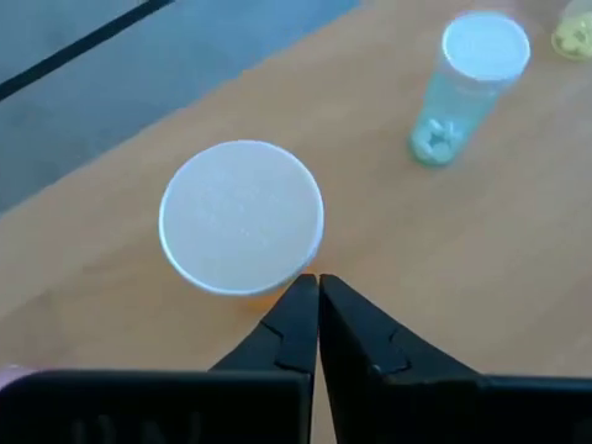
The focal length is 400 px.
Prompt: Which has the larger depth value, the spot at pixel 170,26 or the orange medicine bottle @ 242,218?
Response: The spot at pixel 170,26.

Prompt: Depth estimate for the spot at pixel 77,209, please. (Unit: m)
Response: 0.185 m.

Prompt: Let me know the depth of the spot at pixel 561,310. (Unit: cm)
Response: 16.0 cm.

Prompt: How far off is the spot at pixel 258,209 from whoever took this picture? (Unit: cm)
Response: 11.1 cm.

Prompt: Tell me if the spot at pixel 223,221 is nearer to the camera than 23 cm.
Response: Yes.

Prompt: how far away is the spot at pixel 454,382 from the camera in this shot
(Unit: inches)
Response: 1.5 in.

